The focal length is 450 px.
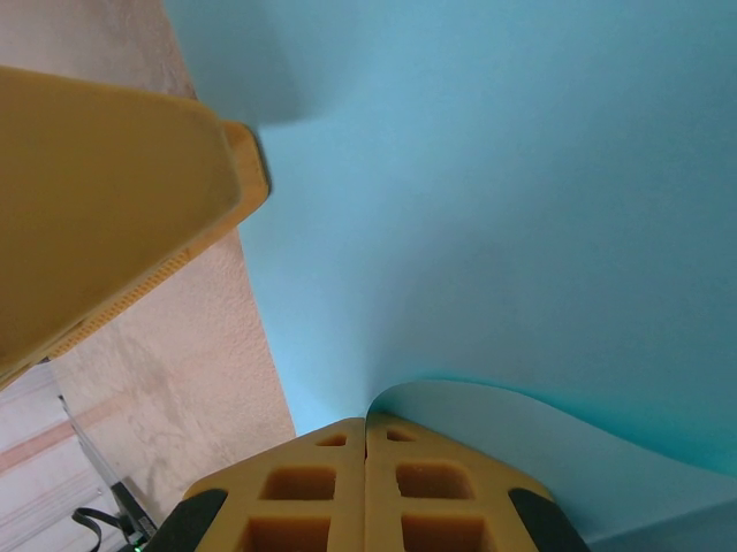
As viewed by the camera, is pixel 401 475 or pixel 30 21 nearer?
pixel 401 475

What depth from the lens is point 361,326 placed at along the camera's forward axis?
85mm

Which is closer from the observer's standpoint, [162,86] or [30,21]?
[162,86]

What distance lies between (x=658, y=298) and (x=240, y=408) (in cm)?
12.7

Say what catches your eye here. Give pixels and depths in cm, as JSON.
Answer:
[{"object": "sheet", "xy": [495, 194], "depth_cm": 5.7}, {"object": "paper", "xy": [553, 449], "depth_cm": 6.4}]

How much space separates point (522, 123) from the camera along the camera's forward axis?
5.2cm

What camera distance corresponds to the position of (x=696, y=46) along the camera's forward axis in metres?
0.039

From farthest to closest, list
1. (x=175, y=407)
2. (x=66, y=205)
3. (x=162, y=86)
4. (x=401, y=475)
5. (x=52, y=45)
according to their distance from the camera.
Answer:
(x=175, y=407)
(x=52, y=45)
(x=162, y=86)
(x=401, y=475)
(x=66, y=205)

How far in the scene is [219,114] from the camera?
0.093m

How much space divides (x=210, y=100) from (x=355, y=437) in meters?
0.072

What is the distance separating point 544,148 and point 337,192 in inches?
1.40

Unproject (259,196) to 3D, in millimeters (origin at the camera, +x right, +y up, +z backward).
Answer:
(-20, 15, -88)

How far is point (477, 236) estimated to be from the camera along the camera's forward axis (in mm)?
61

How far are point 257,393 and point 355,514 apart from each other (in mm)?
79

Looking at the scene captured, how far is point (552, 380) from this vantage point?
2.40 inches

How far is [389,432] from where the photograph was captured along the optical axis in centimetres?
8.3

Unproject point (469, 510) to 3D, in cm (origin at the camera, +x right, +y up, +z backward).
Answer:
(1.4, -3.1, -5.9)

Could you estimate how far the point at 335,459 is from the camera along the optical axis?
7.2 cm
